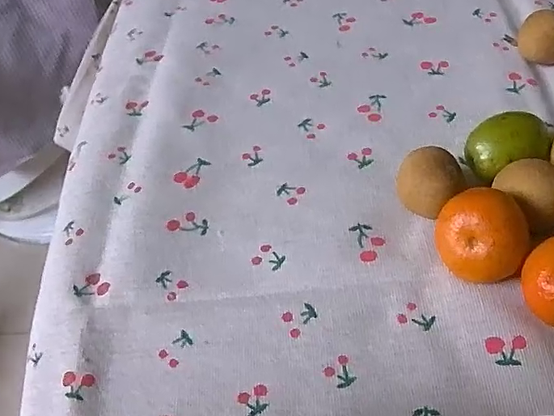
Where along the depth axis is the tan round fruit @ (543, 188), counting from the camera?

20.5 centimetres

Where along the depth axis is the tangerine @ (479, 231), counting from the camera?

19.5 centimetres

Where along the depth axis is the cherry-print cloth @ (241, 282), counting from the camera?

22.2 centimetres

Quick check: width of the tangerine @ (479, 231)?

3.2 centimetres

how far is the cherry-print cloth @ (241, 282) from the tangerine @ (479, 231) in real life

8.9 centimetres

